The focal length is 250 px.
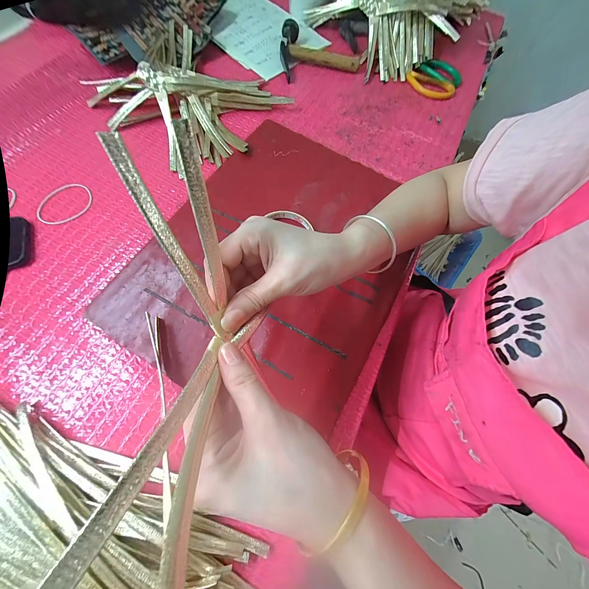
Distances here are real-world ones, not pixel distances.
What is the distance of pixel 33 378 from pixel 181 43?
598 mm

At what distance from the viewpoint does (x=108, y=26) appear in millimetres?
439

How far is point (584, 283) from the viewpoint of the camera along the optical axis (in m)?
0.16

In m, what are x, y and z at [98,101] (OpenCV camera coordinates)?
(-0.336, -0.332, 0.430)

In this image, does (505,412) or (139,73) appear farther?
(139,73)

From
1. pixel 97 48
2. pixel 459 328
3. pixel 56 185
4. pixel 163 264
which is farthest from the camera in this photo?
pixel 97 48

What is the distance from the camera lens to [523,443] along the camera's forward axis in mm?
175

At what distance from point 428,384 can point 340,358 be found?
0.338 feet

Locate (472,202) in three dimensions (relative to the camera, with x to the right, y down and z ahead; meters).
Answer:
(0.178, -0.093, 0.251)

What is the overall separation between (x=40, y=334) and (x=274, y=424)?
0.34 m

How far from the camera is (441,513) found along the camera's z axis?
0.35 metres

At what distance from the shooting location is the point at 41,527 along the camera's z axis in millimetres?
213

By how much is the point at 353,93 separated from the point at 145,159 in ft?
1.29

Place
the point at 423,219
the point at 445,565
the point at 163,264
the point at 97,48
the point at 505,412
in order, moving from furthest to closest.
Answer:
the point at 445,565, the point at 97,48, the point at 163,264, the point at 423,219, the point at 505,412

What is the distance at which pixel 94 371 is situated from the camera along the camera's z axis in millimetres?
285

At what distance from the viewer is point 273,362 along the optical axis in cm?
28.0

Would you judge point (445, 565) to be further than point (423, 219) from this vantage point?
Yes

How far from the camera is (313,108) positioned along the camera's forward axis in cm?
44.7

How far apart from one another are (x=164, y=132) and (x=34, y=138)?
195mm

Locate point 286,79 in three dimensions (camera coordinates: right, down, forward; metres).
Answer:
(-0.015, -0.409, 0.477)

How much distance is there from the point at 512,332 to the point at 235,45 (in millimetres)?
691

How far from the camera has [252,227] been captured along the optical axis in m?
0.16

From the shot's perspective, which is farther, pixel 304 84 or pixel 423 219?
pixel 304 84
